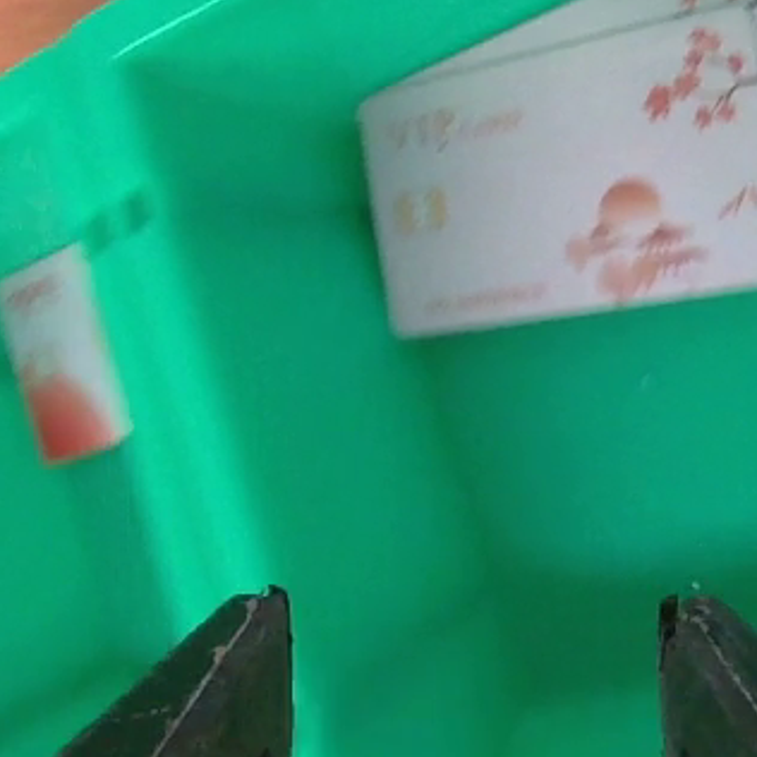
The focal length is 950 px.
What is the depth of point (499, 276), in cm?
20.3
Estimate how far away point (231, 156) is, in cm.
17.7
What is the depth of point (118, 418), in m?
0.253
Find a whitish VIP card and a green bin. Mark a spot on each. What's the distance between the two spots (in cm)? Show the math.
Whitish VIP card: pixel (583, 178), depth ≈ 19.4 cm
Green bin: pixel (477, 509), depth ≈ 21.9 cm
Difference in the image plane ≈ 7.6 cm
Depth difference = 21.9 − 19.4 = 2.5 cm
Distance = √(difference in the image plane² + depth difference²) = √(7.6² + 2.5²) = 8.0 cm
